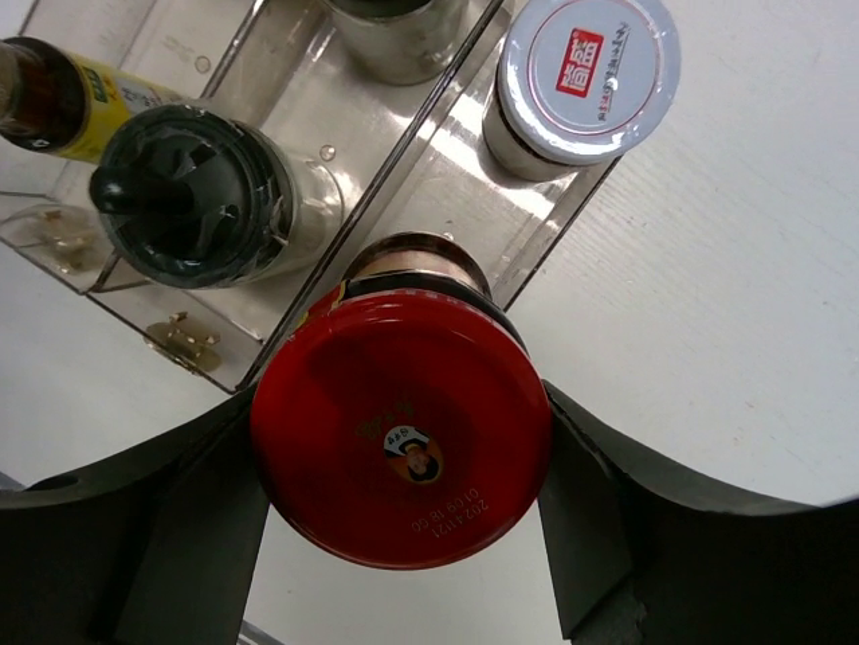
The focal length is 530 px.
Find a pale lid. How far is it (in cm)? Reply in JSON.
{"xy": [588, 67], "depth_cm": 17.7}
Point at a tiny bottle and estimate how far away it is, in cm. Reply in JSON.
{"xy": [63, 101], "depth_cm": 17.2}
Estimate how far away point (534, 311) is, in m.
0.293
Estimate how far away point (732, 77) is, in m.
0.264
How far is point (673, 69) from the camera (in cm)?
17.7
